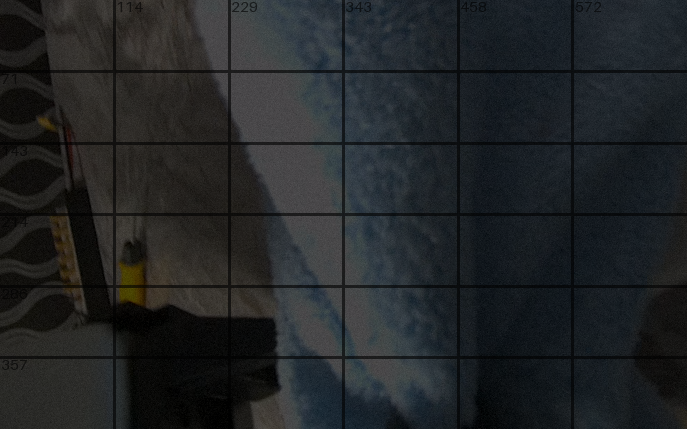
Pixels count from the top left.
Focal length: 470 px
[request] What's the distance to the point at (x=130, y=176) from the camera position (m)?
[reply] around 0.466 m
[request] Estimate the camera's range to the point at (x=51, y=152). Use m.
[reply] around 0.700 m
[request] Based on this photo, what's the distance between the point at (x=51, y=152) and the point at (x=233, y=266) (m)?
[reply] around 0.491 m
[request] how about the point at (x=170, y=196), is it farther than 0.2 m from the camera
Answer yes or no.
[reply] yes
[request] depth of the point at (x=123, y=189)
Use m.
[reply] around 0.487 m
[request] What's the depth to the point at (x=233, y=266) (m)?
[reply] around 0.330 m
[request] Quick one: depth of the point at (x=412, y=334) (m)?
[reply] around 0.084 m
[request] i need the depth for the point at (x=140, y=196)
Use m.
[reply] around 0.449 m
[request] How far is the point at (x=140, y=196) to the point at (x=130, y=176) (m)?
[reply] around 0.029 m
